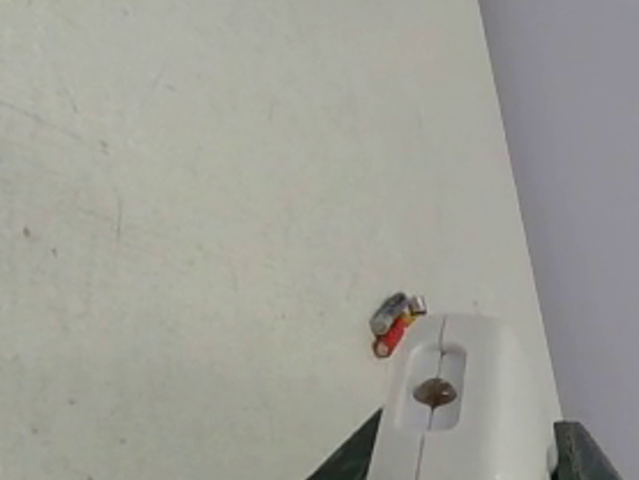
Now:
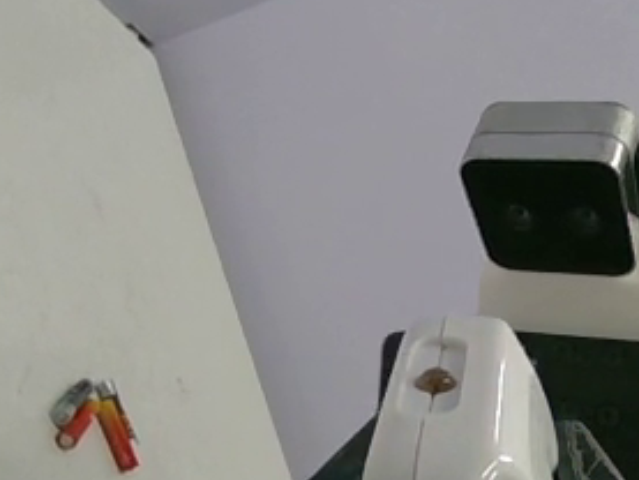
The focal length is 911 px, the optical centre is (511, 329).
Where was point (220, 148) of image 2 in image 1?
[526, 79]
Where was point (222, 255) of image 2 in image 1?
[517, 185]
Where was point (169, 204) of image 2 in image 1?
[478, 130]
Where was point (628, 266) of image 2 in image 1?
moved
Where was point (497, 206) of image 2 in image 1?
moved
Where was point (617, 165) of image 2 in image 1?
moved
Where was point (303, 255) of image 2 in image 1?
[596, 192]
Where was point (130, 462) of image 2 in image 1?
hidden
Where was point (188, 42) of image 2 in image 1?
out of view
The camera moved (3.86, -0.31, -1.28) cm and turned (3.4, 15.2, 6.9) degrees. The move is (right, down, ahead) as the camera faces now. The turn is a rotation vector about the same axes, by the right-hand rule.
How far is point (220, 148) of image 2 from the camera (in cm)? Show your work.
Same point in image 1: (526, 79)
Lens distortion: small
With the camera's turn undone = (526, 79) rotated by (-3.4, -15.2, -6.9) degrees = (254, 143)
Shift in x = 254 - 220 = 34 px
Pixels from centre = 254 - 511 = -257 px
Depth = (focal length * move right - pixels from centre * move ahead) / shift = (911 * 3.86 - (-257) * (-1.28)) / 34 = (3516.46 - 328.96) / 34 = 3187.5 / 34 = 93.8 cm
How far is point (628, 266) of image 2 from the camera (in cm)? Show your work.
Same point in image 1: it moved, so can't triangulate
Estimated depth ≈ 23.3 cm
